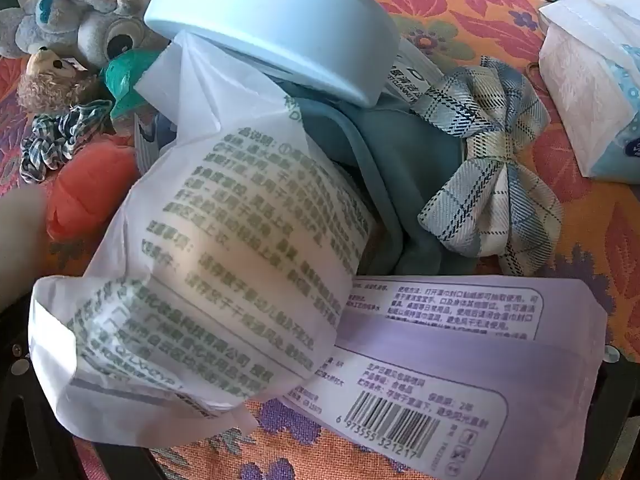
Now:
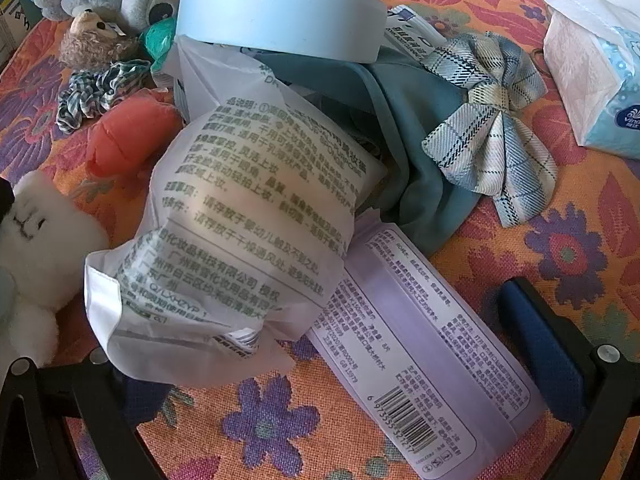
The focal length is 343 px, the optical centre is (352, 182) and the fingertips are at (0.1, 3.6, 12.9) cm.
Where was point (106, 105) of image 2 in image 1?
[68, 154]
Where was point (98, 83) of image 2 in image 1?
[61, 128]
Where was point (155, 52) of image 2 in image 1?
[115, 93]
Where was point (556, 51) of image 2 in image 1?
[554, 67]
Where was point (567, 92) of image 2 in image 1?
[569, 115]
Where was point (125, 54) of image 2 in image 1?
[84, 94]
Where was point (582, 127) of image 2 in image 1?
[587, 157]
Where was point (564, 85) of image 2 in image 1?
[565, 107]
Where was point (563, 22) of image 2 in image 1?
[562, 36]
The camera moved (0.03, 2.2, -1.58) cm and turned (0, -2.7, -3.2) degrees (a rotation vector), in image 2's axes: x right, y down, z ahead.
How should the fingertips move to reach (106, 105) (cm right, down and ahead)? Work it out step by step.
In image 1: (68, 154)
Lens distortion: too large to triangulate
Depth ≈ 15.5 cm
Right of the camera ≈ -14.0 cm
Down from the camera ≈ -4.4 cm
Offset = (right, down, depth) − fingertips = (-14.0, -4.4, 15.5) − (0.1, 3.6, 12.9) = (-14.1, -8.0, 2.6) cm
Between the fingers? no
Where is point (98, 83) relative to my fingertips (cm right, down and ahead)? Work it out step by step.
In image 1: (61, 128)
Lens distortion: too large to triangulate
Depth ≈ 16.0 cm
Right of the camera ≈ -15.4 cm
Down from the camera ≈ -6.0 cm
Offset = (right, down, depth) − fingertips = (-15.4, -6.0, 16.0) − (0.1, 3.6, 12.9) = (-15.5, -9.6, 3.1) cm
Between the fingers? no
